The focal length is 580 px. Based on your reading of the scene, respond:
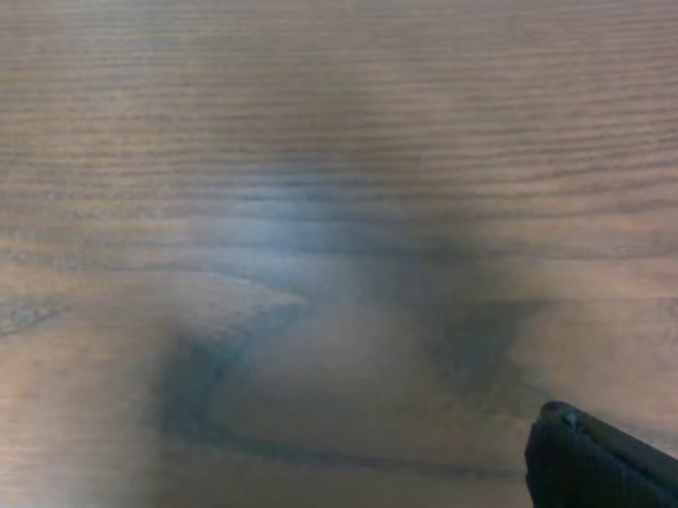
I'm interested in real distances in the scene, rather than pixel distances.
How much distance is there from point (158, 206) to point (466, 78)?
134 millimetres

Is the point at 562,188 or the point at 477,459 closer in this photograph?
the point at 477,459

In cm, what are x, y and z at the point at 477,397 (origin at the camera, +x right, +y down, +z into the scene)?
(4.1, 4.4, 18.6)

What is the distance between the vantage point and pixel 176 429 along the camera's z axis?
167 mm

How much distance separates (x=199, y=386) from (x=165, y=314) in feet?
0.086

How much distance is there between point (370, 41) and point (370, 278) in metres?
0.107

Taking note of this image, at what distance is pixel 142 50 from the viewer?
8.85 inches

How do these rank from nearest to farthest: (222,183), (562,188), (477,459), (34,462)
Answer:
(34,462), (477,459), (222,183), (562,188)

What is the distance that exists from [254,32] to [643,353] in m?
0.184

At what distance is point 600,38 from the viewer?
0.856 feet

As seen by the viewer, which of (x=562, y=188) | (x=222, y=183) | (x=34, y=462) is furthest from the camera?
(x=562, y=188)

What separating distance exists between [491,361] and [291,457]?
7.0cm

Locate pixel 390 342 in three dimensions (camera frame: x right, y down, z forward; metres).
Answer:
(0.015, 0.028, 0.189)

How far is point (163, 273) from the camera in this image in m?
0.186

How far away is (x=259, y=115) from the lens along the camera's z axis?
219 mm

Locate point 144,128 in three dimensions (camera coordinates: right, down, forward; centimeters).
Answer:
(-7.4, -4.8, 20.9)

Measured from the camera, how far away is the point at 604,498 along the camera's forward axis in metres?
0.084

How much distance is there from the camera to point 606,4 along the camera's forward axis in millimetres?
270

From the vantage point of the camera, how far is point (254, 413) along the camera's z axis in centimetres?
17.3

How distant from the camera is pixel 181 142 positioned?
209mm

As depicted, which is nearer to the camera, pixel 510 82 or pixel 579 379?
pixel 579 379

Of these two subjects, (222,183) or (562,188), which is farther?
(562,188)

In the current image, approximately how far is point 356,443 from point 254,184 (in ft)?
0.308
